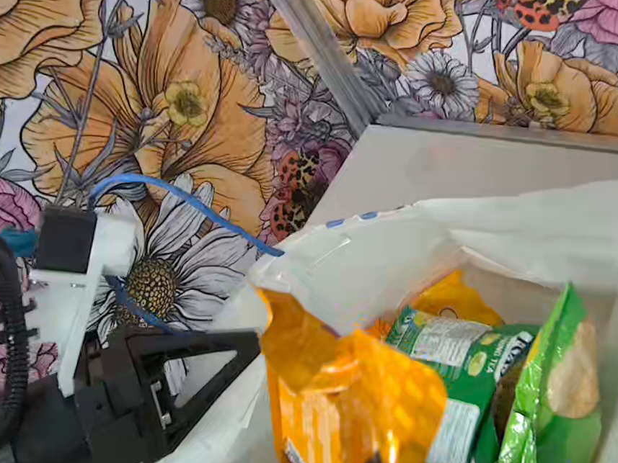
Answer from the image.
Question: Which is closer to the camera if you compare the spot at <559, 241> and the spot at <459, 327>?
Answer: The spot at <559, 241>

Question: how far away is the spot at <405, 148> from the spot at <459, 327>
Give it in centimeters.
Answer: ~44.5 cm

Question: In terms of distance to the camera, which is greater: the spot at <60, 344> or the spot at <457, 279>?
Answer: The spot at <457, 279>

Question: From the camera, how far is the spot at <23, 404>? Give it in centimeters.
Answer: ~28.7 cm

Question: Estimate the camera's range to the spot at <405, 148>. Give it in centimeters.
Answer: ~77.5 cm

Question: please estimate depth for the spot at <288, 438>
Give it in centimeters.
Answer: ~12.5 cm

